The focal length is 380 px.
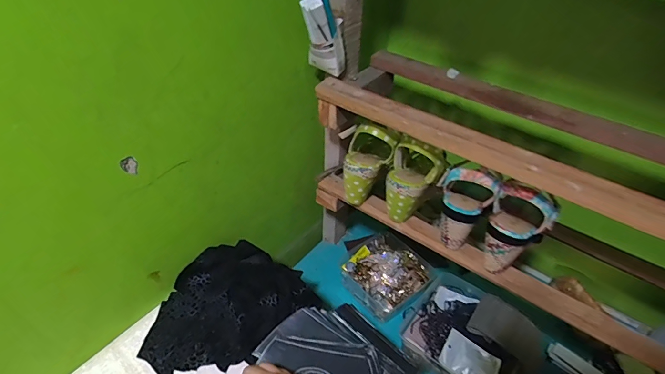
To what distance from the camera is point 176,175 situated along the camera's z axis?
21.62 inches

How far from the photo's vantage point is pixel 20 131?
0.38m

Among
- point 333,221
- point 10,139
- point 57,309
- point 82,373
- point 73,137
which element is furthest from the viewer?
point 333,221

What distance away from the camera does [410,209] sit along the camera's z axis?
61.1 cm

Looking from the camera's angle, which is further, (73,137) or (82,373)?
(82,373)

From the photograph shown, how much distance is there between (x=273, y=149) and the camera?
70.5 centimetres

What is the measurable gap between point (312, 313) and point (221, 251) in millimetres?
207

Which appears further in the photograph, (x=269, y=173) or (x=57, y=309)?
(x=269, y=173)

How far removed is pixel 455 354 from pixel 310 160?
18.40 inches

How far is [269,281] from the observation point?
0.61 meters

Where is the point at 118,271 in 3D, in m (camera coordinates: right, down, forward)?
(-0.305, 0.121, 0.545)

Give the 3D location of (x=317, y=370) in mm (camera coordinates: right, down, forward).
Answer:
(-22, 262, 534)

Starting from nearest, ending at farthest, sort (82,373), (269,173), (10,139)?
(10,139) < (82,373) < (269,173)

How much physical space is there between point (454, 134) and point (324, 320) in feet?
1.13

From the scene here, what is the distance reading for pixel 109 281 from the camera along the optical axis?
0.54 m

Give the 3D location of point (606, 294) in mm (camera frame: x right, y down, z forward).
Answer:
(623, 246, 840)

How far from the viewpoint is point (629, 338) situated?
49.8 cm

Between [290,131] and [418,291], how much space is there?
411 millimetres

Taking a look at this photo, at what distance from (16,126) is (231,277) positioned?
349 mm

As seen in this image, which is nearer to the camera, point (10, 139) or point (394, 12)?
point (10, 139)

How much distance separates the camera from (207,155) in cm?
57.6

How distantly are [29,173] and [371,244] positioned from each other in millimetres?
624

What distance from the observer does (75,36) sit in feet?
1.24
